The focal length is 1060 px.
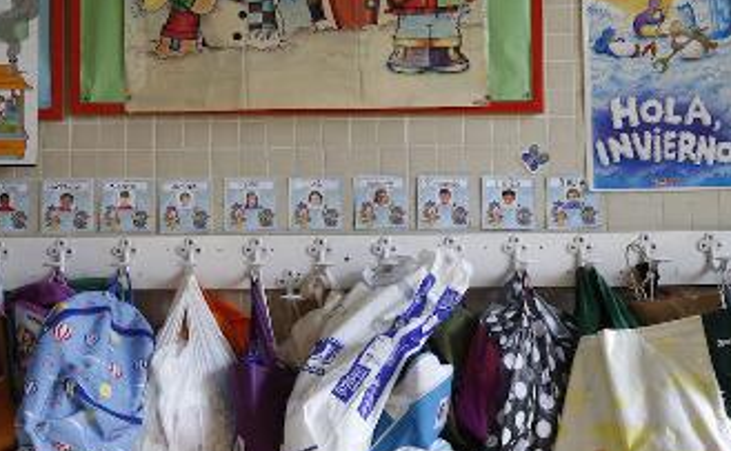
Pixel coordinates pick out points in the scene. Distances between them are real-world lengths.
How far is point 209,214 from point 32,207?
34cm

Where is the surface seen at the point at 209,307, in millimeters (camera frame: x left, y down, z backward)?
(284, 150, -1927)

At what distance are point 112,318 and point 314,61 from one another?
0.61 metres

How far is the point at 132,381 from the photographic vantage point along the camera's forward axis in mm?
1782

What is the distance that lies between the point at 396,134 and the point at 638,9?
1.68 feet

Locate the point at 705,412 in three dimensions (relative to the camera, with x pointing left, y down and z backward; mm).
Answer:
(-540, 298, -1774)

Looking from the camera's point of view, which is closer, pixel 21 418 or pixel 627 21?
pixel 21 418

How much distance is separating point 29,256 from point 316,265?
53 centimetres

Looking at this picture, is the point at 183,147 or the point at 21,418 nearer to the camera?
the point at 21,418

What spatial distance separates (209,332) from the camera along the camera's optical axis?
1865 mm

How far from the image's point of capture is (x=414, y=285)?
1.84 m

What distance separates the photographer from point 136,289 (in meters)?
1.95

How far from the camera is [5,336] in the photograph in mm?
1884

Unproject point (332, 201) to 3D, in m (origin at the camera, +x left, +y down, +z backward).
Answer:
(0.06, -0.05, -2.01)

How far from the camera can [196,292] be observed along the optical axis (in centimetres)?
190

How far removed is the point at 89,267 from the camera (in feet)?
6.36

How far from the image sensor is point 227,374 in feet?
6.07

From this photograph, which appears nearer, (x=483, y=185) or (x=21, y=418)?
(x=21, y=418)

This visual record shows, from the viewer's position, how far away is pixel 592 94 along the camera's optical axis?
205 cm

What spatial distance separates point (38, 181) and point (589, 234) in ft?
3.41

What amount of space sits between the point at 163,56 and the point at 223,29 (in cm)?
12
